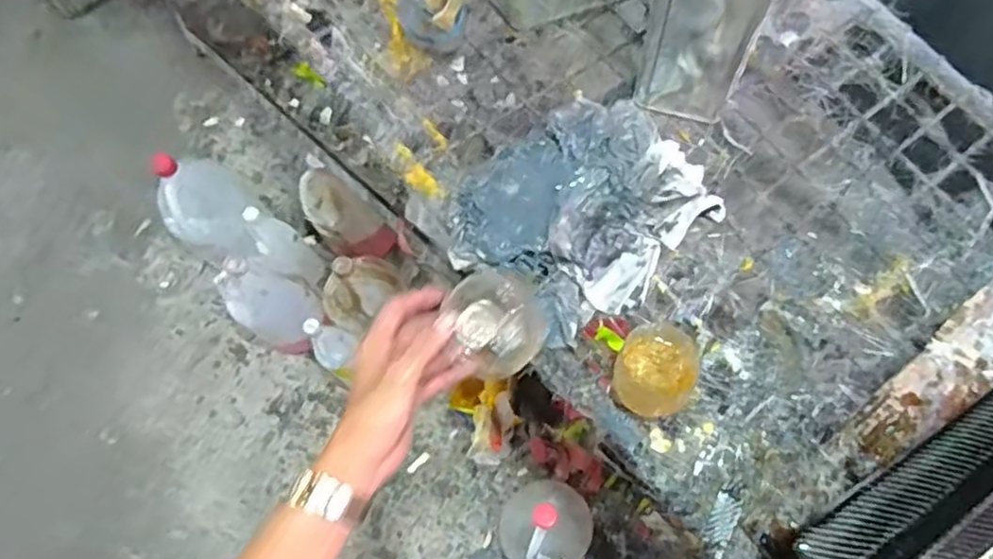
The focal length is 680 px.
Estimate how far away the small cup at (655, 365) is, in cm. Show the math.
Endpoints: (657, 322), (656, 420)
Real size ≈ 9.7 cm
Size in the image = √((657 − 656)² + (420 − 322)²) = 98 px
Depth = focal length × real size / size in the image = 680 × 9.7 / 98 = 67.3 cm
